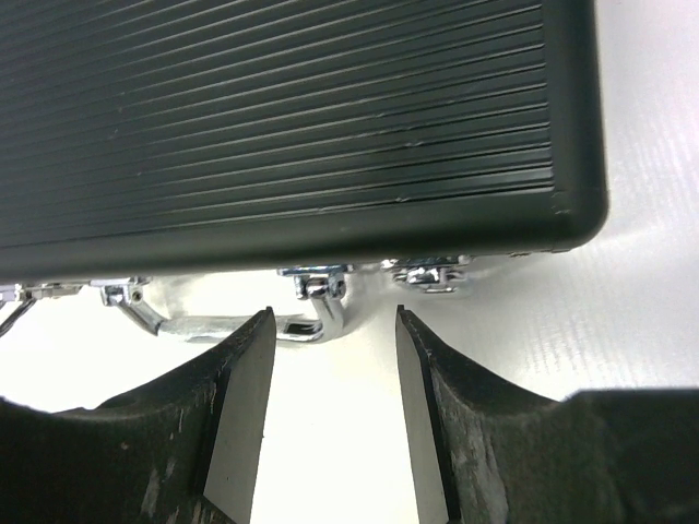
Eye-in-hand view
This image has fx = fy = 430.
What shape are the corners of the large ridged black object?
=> The corner in view is rounded.
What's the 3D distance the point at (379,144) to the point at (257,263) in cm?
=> Around 5.5 centimetres, point to point.
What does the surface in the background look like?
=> It is a plain, pale, whitish surface with a slight sheen.
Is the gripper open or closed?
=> The gripper is open, with a gap between its two fingers.
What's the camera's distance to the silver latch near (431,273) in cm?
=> About 14.5 centimetres.
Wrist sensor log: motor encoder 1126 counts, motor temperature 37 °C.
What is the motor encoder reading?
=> 1126 counts
